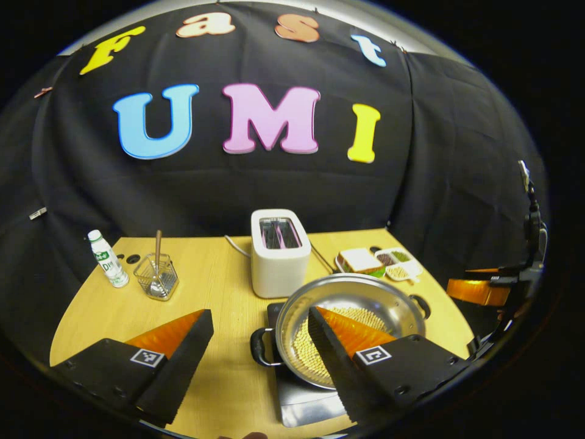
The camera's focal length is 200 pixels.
Along the camera's viewing axis, the spot at pixel (133, 254) is 52.0 cm out.
Relative to the camera, the white toaster at (280, 252) sits at a depth of 39.0 cm.
The depth of the small bottle at (108, 258) is 33.5 cm.
Comparing how far the spot at pixel (315, 99) and the spot at pixel (330, 300) are from the camera, the nearer is the spot at pixel (330, 300).
In this image, the depth of the steel pot at (356, 298) is roughly 36.2 cm.
